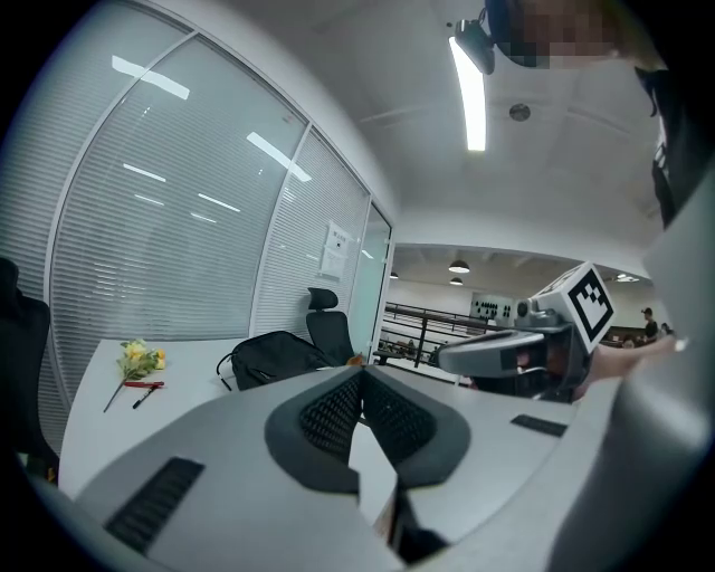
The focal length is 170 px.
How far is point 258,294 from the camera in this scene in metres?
0.93

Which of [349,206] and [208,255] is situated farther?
[349,206]

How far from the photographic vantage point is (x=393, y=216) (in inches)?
100.82

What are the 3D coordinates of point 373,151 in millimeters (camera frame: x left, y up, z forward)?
(-181, 1701, 1806)

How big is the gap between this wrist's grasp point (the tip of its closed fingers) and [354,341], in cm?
217.8

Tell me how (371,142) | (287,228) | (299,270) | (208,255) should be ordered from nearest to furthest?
(208,255) < (287,228) < (299,270) < (371,142)

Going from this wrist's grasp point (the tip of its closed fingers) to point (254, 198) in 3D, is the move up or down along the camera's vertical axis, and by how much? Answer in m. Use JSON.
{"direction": "up", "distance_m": 0.553}

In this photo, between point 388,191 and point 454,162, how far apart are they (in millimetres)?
1184

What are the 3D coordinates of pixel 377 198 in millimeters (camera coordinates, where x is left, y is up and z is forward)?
(-227, 1122, 2026)

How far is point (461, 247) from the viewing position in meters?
2.29

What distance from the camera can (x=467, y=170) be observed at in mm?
2089

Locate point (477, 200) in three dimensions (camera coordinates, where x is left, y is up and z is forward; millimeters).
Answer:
(-1884, 1353, 2201)

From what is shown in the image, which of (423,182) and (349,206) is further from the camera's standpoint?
(423,182)

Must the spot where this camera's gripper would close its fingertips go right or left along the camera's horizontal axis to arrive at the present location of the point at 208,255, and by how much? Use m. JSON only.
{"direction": "left", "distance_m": 0.752}

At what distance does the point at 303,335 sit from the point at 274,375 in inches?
37.17

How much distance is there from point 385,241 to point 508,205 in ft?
6.93

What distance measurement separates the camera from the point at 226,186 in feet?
2.16

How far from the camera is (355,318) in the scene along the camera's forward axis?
2088mm

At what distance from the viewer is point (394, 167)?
2403mm

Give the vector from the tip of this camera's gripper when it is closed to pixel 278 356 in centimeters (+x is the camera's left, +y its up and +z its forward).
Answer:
(27.8, -18.8, 39.8)

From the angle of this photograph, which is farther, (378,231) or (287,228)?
(378,231)

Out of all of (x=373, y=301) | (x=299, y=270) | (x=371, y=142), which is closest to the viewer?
(x=299, y=270)

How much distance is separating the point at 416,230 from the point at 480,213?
106.9 cm

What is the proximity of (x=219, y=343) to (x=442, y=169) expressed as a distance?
3408 mm

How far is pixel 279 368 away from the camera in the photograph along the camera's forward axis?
1.479 ft

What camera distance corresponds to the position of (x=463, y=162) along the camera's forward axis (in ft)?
6.57

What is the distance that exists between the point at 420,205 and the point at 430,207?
193 millimetres
